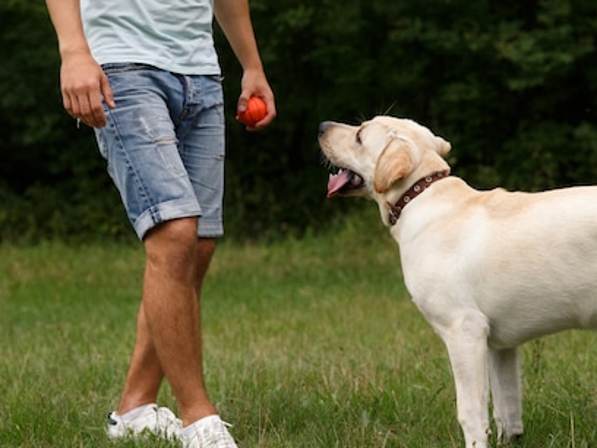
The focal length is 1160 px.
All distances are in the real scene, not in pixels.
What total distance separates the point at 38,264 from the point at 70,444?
7534 millimetres

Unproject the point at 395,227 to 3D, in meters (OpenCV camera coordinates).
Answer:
(0.35, 0.01, 4.20)

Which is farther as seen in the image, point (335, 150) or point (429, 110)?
point (429, 110)

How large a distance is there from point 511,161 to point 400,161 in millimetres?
11187

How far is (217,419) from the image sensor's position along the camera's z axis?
419 centimetres

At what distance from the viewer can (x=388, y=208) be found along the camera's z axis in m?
4.21

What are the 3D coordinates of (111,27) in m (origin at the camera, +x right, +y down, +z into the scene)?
(-0.68, -0.71, 4.24)

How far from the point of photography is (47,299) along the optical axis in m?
9.70

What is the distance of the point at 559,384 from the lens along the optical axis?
509 cm

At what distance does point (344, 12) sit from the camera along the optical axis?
15.4 meters

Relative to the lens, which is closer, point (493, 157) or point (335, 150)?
point (335, 150)

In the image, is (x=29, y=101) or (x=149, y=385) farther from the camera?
(x=29, y=101)

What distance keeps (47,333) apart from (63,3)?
4.07 meters

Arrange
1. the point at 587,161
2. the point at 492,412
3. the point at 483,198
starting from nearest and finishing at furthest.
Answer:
1. the point at 483,198
2. the point at 492,412
3. the point at 587,161

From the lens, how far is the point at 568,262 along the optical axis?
12.3ft

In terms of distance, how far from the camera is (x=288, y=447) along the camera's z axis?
4.18 m

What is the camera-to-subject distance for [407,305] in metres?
8.35

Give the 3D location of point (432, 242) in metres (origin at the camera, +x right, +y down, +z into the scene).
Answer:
(0.46, 0.06, 3.96)

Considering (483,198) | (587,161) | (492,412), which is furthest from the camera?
(587,161)

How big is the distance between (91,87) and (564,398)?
7.68ft

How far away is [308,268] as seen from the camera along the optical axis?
1071cm

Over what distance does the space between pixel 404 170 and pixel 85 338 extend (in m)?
3.75

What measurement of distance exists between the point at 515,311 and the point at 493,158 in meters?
11.6
